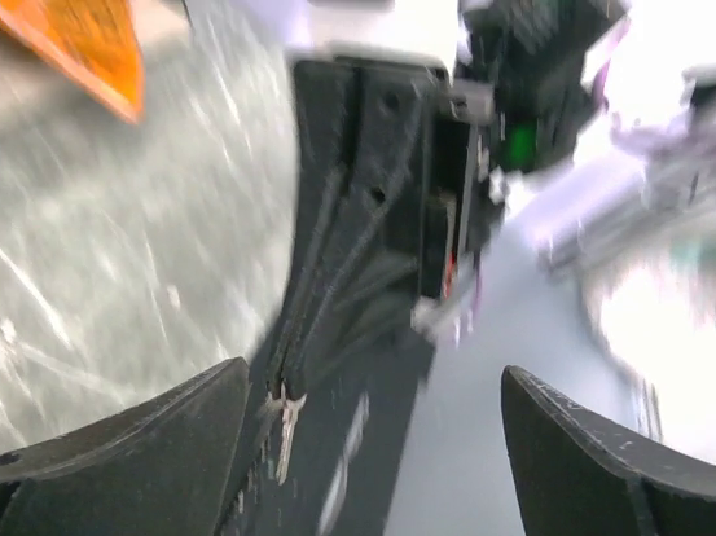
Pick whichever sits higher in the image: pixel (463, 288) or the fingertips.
Pixel (463, 288).

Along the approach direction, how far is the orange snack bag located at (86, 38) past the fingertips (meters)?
0.303 meters.

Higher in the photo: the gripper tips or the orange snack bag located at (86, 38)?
The orange snack bag located at (86, 38).

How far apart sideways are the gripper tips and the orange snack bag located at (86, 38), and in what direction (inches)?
8.7 inches to the left.

